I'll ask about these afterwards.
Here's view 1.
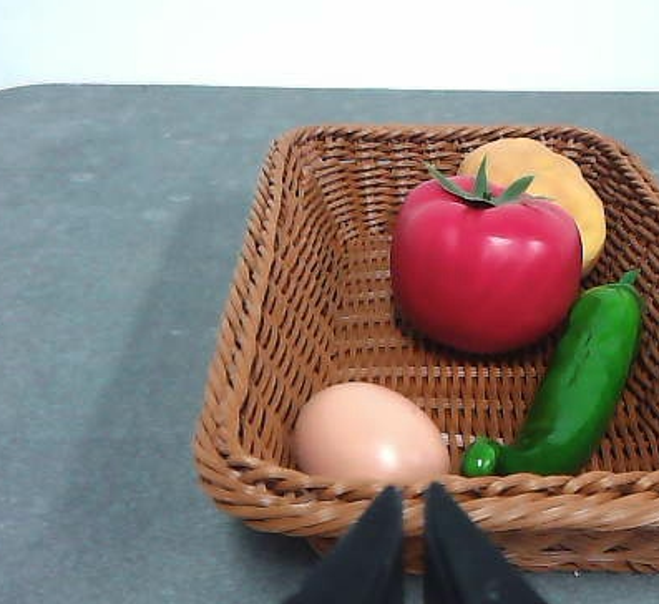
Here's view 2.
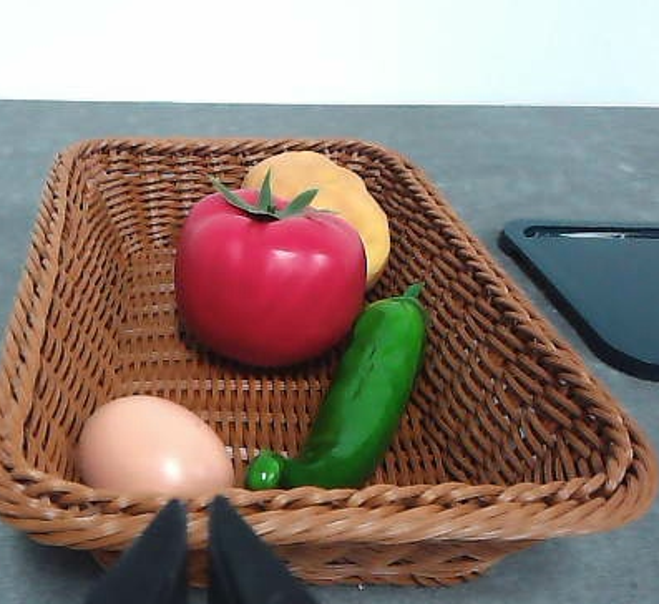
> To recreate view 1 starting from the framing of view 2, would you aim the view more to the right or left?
left
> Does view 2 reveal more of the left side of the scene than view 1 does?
no
